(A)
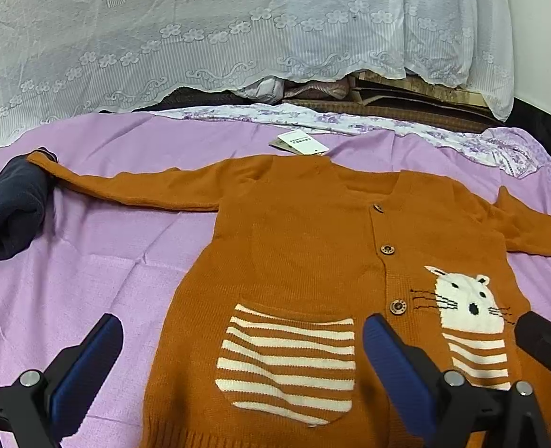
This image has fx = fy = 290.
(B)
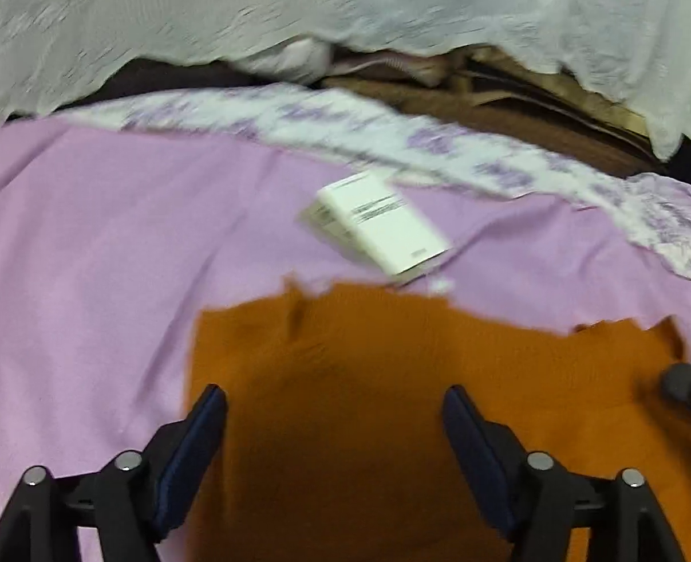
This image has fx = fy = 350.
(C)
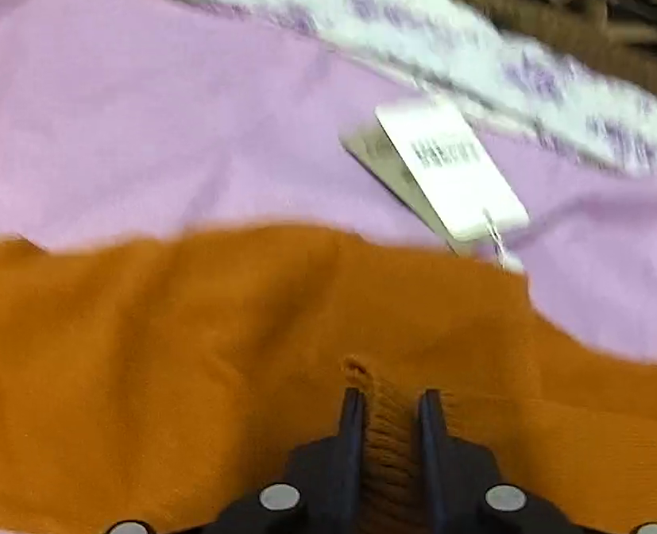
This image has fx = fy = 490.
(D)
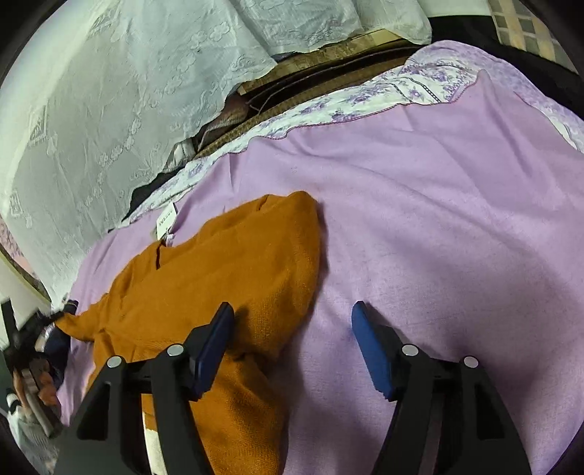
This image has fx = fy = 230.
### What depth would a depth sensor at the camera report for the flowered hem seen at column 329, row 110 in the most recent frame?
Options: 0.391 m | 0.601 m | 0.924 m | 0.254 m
0.254 m

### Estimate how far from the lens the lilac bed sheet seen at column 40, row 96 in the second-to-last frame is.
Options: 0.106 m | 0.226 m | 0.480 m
0.226 m

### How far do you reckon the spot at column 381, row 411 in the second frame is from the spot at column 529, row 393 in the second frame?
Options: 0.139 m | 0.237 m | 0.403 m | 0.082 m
0.082 m

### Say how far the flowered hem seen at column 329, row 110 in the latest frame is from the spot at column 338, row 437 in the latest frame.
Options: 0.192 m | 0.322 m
0.322 m

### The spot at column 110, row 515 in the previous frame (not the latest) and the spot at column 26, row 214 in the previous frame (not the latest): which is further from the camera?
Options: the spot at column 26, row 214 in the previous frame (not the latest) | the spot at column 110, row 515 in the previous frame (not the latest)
the spot at column 26, row 214 in the previous frame (not the latest)

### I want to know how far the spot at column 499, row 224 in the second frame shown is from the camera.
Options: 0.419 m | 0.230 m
0.230 m

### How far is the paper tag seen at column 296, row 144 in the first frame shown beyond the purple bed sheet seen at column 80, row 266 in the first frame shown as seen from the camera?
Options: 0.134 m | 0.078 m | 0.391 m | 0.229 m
0.229 m

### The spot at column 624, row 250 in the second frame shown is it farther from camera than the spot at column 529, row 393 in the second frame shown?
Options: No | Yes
Yes

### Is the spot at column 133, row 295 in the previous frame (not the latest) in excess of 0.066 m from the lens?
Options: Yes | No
Yes

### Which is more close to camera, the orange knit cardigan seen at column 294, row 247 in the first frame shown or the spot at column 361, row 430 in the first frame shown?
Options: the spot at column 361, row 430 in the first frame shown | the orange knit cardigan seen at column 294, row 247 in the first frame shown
the spot at column 361, row 430 in the first frame shown

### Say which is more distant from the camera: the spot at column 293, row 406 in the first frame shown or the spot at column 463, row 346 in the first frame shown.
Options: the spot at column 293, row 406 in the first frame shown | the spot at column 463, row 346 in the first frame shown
the spot at column 463, row 346 in the first frame shown

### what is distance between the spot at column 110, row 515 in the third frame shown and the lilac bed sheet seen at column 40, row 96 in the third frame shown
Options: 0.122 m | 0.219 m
0.219 m

